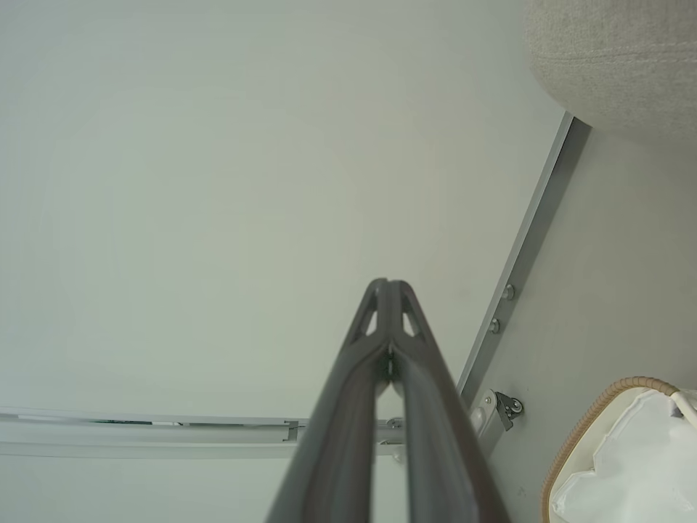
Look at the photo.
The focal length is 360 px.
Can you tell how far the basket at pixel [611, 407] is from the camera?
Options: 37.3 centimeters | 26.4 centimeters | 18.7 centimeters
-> 37.3 centimeters
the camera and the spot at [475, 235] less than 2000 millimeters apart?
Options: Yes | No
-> Yes
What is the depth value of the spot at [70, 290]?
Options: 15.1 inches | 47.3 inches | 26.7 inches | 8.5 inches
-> 26.7 inches
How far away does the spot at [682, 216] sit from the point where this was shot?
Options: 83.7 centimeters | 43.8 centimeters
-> 43.8 centimeters
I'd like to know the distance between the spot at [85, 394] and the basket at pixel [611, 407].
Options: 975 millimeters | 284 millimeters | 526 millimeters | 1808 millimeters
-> 975 millimeters
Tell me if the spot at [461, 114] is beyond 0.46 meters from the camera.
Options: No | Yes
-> Yes
